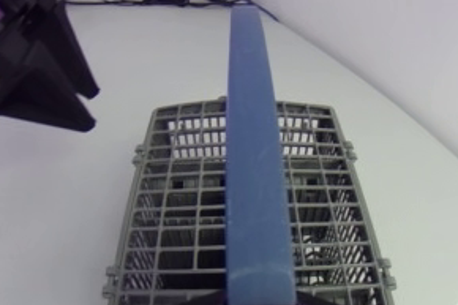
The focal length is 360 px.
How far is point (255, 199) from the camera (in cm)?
10.3
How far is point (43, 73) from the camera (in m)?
0.169
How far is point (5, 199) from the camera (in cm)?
32.0
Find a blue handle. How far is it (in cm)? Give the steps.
Pixel: (255, 174)
Endpoints: (227, 215), (288, 215)
Size in pixels = 288 - 227 = 61 px
True size ~ 1.7 cm
Distance = focal length * true size / size in pixels = 360 * 1.7 / 61 = 10.0 cm
